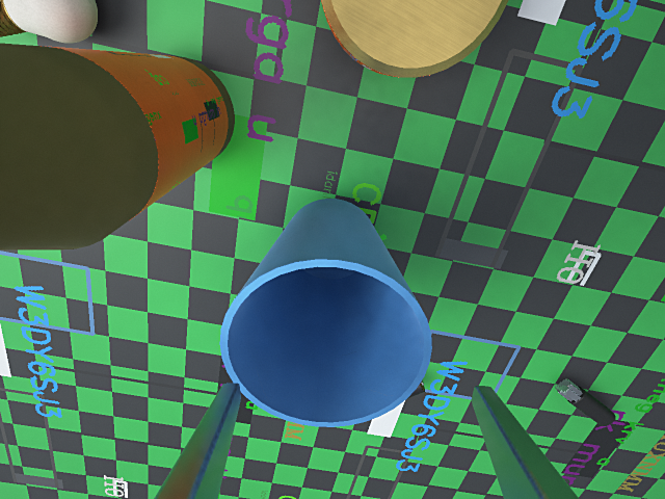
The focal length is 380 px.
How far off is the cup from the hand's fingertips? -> 8.0 centimetres
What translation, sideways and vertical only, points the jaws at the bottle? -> Left 7.1 centimetres, up 9.3 centimetres
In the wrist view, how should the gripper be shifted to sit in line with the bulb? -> Left 13.8 centimetres, up 13.1 centimetres
